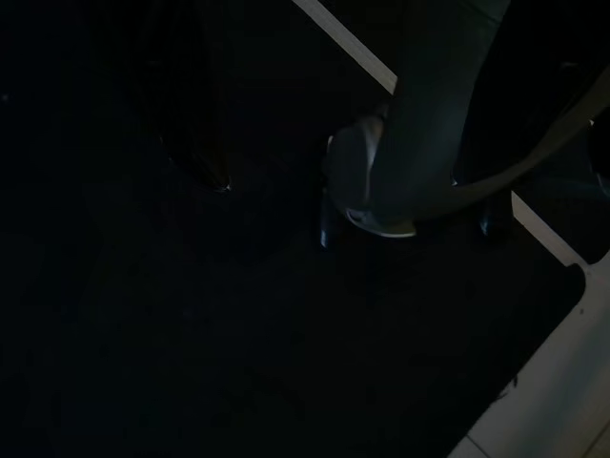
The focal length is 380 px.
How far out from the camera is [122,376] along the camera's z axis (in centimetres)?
57.5

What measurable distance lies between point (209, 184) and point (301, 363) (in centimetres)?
54.5

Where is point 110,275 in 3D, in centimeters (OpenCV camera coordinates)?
(-30.3, 6.4, 58.4)

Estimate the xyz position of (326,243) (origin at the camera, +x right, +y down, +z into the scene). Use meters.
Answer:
(0.034, 0.015, 0.614)

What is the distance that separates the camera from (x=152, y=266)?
1.931 feet

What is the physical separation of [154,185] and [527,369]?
69.7cm

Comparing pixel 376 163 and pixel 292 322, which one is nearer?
pixel 376 163

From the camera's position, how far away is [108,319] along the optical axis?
0.58m

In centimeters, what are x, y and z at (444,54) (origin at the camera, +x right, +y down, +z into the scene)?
(6.2, -8.0, 16.7)

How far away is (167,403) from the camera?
577 millimetres

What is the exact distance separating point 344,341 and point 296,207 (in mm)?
229

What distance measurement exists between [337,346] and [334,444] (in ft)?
0.50

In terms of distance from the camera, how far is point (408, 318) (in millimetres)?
624

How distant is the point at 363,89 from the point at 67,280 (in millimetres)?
578

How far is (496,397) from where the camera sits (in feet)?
2.08

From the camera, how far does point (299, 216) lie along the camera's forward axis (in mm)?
620

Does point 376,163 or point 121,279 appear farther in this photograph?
point 121,279

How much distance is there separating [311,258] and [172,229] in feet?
0.74

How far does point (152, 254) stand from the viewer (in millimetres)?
590

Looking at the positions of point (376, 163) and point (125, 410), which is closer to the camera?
point (376, 163)

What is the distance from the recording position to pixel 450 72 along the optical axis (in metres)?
0.17
